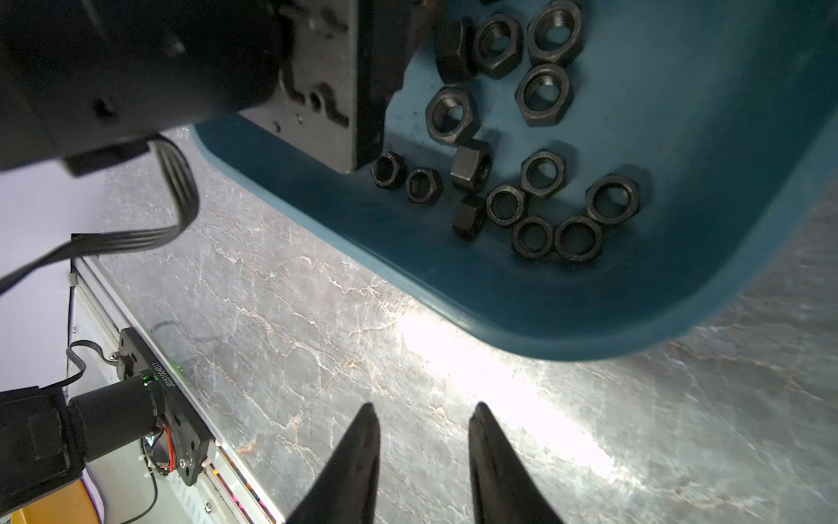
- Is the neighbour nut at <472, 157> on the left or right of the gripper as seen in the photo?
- The neighbour nut at <472, 157> is positioned to the gripper's right.
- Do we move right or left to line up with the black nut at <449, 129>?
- Measured against the claw, the black nut at <449, 129> lies right.
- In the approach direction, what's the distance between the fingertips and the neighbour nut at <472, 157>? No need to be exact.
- In the gripper's forward direction, the gap from the tips to the neighbour nut at <472, 157> measures 7 centimetres.
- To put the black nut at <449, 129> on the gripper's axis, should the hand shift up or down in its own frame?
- To aim directly at the black nut at <449, 129>, the end effector must shift, in its own frame, up.
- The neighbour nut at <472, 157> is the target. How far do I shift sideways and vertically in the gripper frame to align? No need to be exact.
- The in-plane displacement from the gripper axis to the neighbour nut at <472, 157> amounts to 2 centimetres right and 7 centimetres up.
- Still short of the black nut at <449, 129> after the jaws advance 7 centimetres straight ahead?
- Yep
